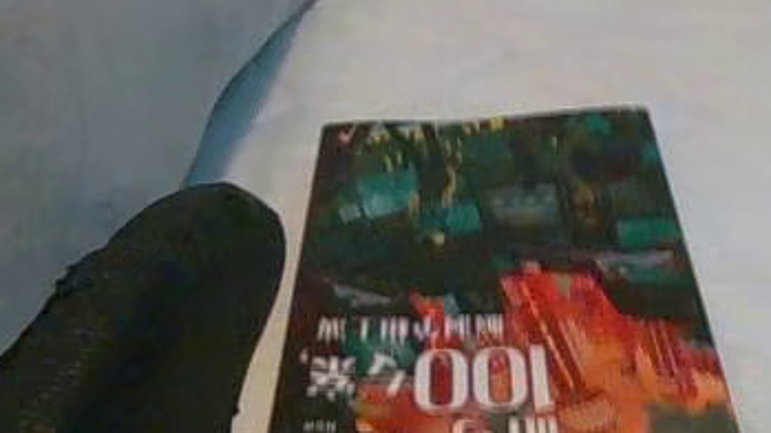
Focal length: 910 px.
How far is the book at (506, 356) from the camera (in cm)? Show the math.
True size ≈ 14.5 cm
Opposite edges: (280, 372), (712, 343)
Size in the image = √((712 − 280)² + (372 − 343)²) = 433 px
Depth = focal length × true size / size in the image = 910 × 14.5 / 433 = 30.5 cm
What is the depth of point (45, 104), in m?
0.28
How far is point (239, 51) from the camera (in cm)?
42.8
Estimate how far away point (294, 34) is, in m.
0.51
